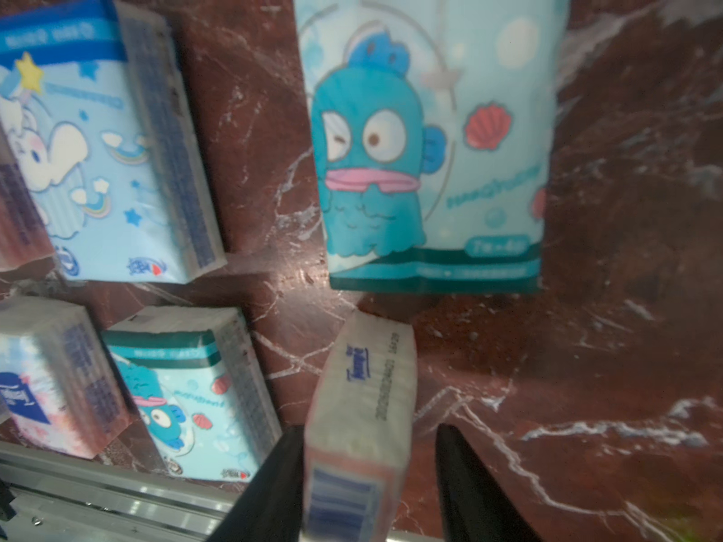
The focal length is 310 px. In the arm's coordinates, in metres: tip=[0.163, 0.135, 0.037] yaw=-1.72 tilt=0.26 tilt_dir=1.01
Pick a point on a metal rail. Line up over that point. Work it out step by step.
Metal rail: at (83, 496)
Where the gripper would land: (371, 440)
Gap right in the picture ≈ -0.249 m
Gap up in the picture ≈ -0.169 m
Picture right, in the arm's axes = (cos(yaw), sin(yaw)) = (cos(-1.72), sin(-1.72)) = (-0.149, -0.989)
Picture up, in the arm's axes = (-sin(yaw), cos(yaw)) = (0.989, -0.149)
Move = gap right × picture right + gap up × picture up = -0.249 × (-0.149, -0.989) + (-0.169) × (0.989, -0.149) = (-0.130, 0.271) m
Goal = tip + move = (0.163, 0.135) + (-0.130, 0.271) = (0.033, 0.406) m
Length of the move = √((-0.130)² + 0.271²) = 0.301 m
Lined up before moving (within 0.02 m)? 0.301 ≥ 0.02, so no
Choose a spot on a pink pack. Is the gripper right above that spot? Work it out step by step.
Pink pack: at (362, 375)
Where the gripper would land: (371, 440)
Gap right in the picture ≈ -0.002 m
Gap up in the picture ≈ 0.023 m
Picture right, in the arm's axes = (cos(yaw), sin(yaw)) = (cos(-1.72), sin(-1.72)) = (-0.149, -0.989)
Picture up, in the arm's axes = (-sin(yaw), cos(yaw)) = (0.989, -0.149)
Move = gap right × picture right + gap up × picture up = -0.002 × (-0.149, -0.989) + 0.023 × (0.989, -0.149) = (0.023, -0.001) m
Goal = tip + move = (0.163, 0.135) + (0.023, -0.001) = (0.186, 0.134) m
Length of the move = √(0.023² + (-0.001)²) = 0.023 m
Lined up (within 0.02 m)? 0.023 ≥ 0.02, so no
